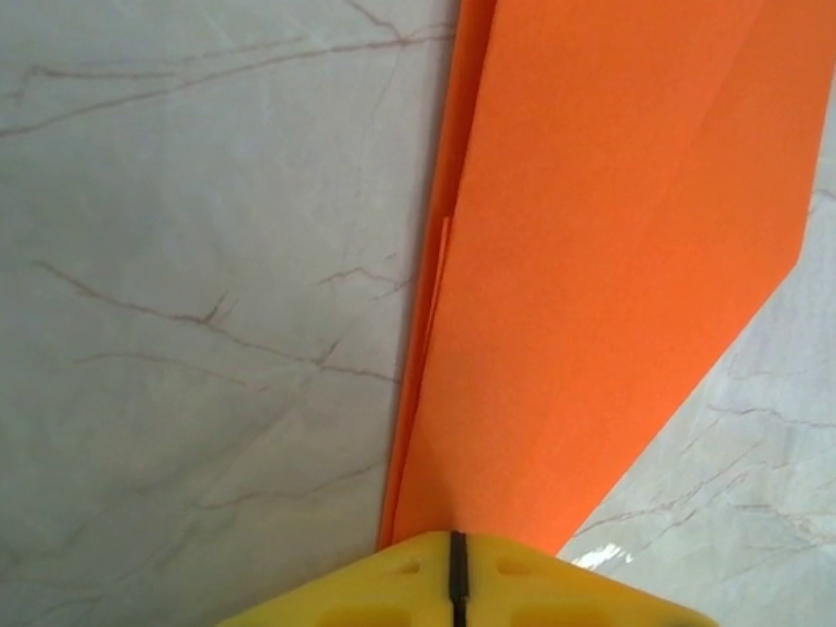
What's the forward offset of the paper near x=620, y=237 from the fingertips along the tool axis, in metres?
Approx. 0.029 m.

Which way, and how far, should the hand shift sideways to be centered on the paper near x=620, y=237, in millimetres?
Estimate: 26 mm to the right.

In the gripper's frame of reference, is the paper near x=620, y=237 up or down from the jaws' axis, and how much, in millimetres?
Move the gripper 42 mm up.

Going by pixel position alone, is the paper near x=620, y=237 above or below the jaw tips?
The paper near x=620, y=237 appears above the jaw tips in the photo.

